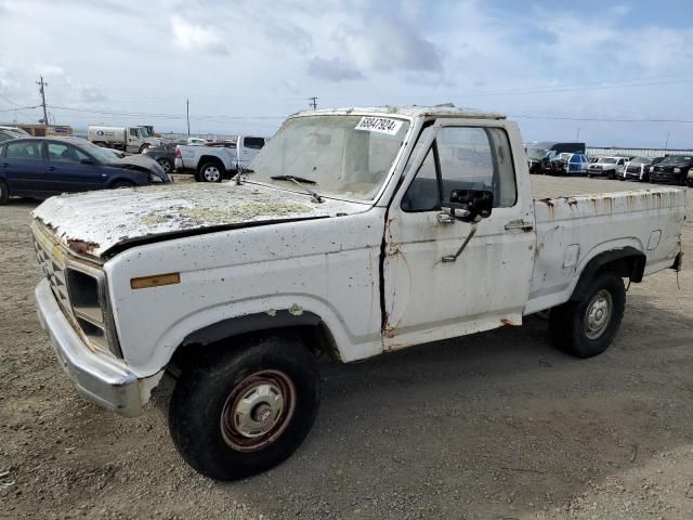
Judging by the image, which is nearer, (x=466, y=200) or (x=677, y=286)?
(x=466, y=200)

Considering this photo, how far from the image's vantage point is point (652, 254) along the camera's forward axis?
17.1 ft

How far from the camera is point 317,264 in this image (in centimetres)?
299

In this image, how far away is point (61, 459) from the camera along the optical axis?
3195mm

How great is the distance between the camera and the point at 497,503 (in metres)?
3.01

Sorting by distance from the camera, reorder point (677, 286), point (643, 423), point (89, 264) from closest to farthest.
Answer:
1. point (89, 264)
2. point (643, 423)
3. point (677, 286)

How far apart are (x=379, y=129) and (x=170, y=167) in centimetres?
2136

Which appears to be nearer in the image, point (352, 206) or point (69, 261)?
point (69, 261)

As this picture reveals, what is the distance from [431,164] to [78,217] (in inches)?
83.0

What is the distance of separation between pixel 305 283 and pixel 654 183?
30.8 metres

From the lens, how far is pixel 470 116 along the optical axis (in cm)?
381

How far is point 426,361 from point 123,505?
2646 millimetres

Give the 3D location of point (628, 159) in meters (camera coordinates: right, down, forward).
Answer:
(16.81, -5.97, 33.25)

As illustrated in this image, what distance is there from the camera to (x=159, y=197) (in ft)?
11.9

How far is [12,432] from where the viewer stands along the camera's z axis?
3416mm

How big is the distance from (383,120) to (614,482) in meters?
2.61

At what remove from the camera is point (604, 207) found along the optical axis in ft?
15.3

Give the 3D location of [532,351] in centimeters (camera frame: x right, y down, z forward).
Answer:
(170, 84, 511)

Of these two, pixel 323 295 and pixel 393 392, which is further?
pixel 393 392

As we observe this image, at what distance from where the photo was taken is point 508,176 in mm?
3984

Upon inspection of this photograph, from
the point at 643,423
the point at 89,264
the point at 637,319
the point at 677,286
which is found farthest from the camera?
the point at 677,286

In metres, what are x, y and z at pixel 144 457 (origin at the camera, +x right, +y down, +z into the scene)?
(-1.19, 1.16, 3.28)

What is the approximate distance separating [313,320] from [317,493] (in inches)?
36.9
